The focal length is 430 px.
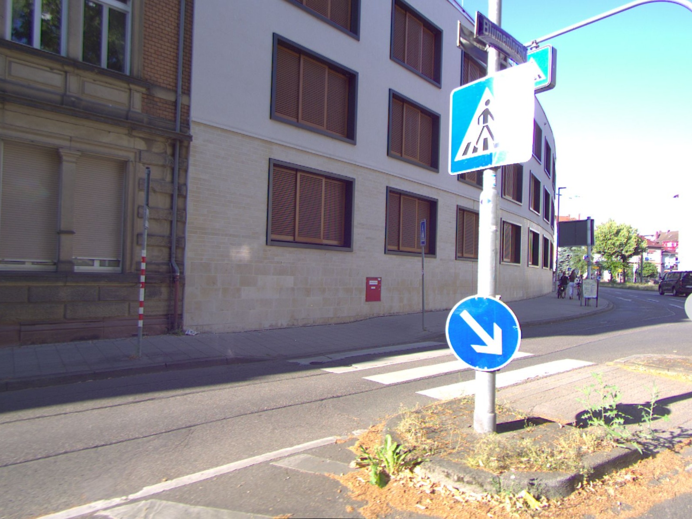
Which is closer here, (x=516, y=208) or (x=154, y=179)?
(x=154, y=179)

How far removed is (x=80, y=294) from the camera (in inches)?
302

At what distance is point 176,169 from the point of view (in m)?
8.93

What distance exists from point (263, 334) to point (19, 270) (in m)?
4.69

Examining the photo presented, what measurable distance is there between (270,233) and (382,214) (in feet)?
13.8

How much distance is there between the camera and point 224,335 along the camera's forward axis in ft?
29.5

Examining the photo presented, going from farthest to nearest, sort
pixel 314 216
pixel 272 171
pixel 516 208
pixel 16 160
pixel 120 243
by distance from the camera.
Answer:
pixel 516 208 → pixel 314 216 → pixel 272 171 → pixel 120 243 → pixel 16 160

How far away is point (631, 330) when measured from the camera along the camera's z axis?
10843 mm

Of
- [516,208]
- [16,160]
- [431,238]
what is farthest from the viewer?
[516,208]

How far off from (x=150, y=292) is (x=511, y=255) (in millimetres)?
18995

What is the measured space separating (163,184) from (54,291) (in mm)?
2815

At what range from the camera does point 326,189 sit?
1216 cm

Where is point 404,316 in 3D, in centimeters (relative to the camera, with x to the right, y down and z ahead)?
(170, 161, 1263)

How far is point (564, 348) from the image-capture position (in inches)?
339

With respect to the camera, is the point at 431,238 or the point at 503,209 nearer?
the point at 431,238

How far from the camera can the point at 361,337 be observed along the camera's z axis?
31.6ft

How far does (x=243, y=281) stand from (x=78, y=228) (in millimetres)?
3558

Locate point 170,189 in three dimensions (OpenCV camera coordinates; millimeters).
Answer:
(-3720, -1416, 8820)

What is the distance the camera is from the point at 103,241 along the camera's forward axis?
26.9ft

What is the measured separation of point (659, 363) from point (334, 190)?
8.35 meters

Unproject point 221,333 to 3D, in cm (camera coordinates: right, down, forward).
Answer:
(-274, 156, 924)

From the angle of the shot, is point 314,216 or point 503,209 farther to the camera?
point 503,209

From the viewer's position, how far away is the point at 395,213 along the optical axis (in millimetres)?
14411
